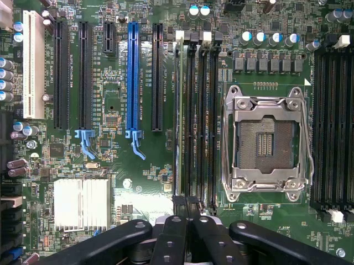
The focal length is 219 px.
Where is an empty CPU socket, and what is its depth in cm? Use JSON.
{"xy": [266, 144], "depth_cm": 19.1}
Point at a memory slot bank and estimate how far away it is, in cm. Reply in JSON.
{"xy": [196, 119], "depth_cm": 19.0}
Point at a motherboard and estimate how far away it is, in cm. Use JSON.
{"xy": [143, 165], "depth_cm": 19.1}
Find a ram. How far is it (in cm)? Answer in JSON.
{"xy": [179, 116], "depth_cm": 18.6}
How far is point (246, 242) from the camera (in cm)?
9.4
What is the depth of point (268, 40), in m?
0.19
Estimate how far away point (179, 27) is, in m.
0.19
